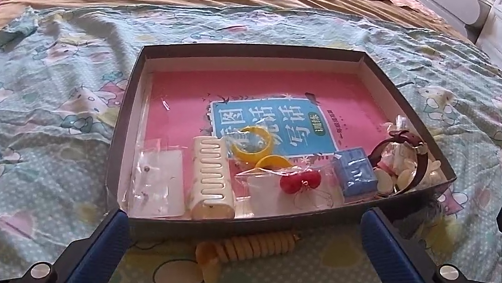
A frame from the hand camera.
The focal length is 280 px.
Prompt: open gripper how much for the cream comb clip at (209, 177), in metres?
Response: About 0.026 metres, judging by the image.

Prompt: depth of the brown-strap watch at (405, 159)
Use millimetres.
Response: It's 247 millimetres away.

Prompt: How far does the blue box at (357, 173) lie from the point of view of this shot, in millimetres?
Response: About 220 millimetres from the camera.

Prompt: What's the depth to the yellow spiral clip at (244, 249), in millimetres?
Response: Roughly 183 millimetres.

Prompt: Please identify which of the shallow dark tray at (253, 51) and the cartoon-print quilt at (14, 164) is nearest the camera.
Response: Going with the cartoon-print quilt.

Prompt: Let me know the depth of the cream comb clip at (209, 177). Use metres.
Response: Around 0.191 metres.

